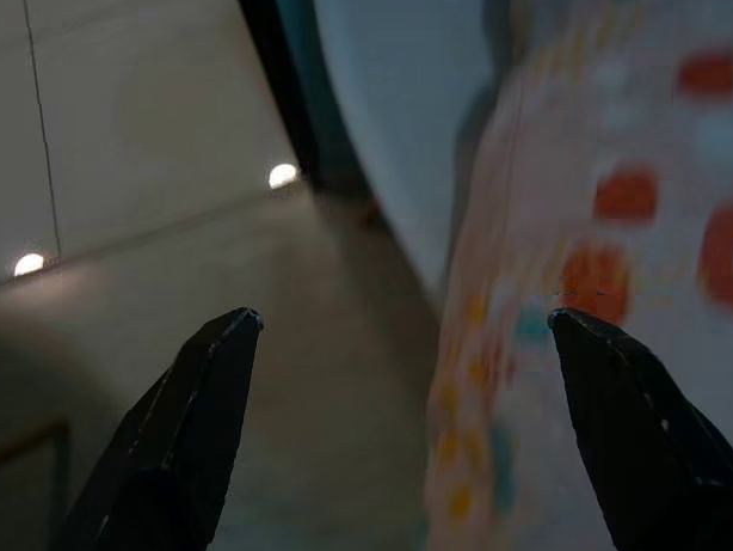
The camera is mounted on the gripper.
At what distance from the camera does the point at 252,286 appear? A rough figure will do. 85 cm from the camera.
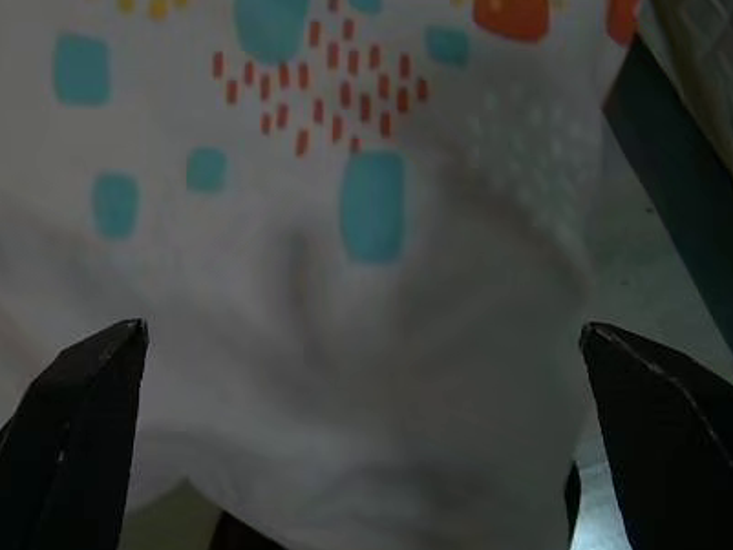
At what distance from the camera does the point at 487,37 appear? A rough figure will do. 25 cm from the camera.
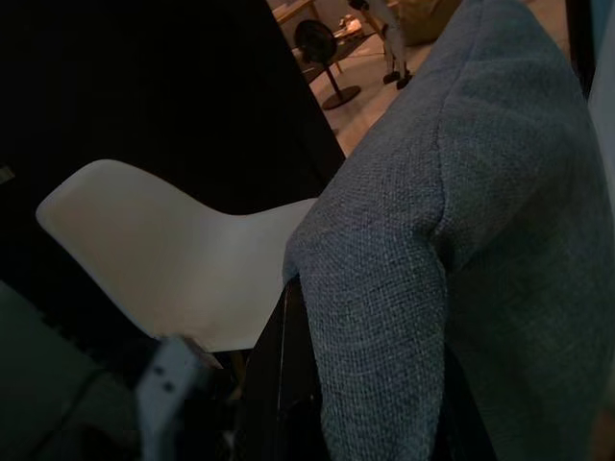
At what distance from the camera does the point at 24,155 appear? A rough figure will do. 83 cm from the camera.
